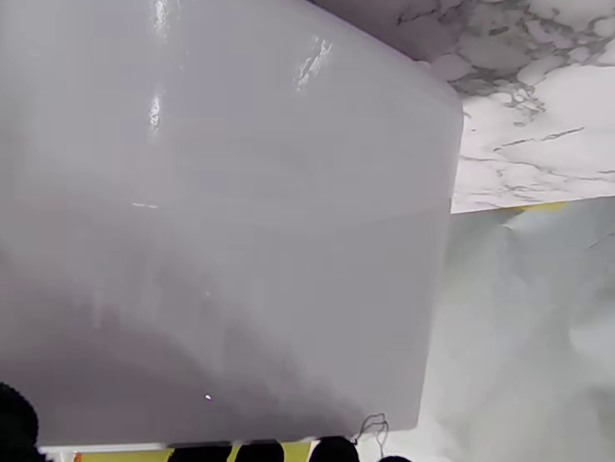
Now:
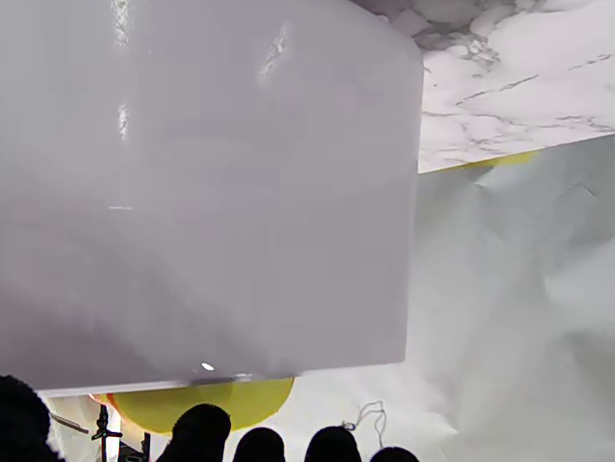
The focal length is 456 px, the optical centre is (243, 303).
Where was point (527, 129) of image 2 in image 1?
[566, 180]
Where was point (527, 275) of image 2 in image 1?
[552, 324]
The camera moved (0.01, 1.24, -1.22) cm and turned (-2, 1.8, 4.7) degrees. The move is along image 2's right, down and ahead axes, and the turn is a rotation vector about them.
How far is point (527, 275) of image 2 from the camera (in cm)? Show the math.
In image 1: (552, 324)
Lens distortion: small
Without the rotation = (552, 324) rotated by (2, -1.8, -4.7) degrees = (532, 284)
Disparity in y = 284 - 275 = 9 px, too small to triangulate
Depth by eye ≈ 68.3 cm
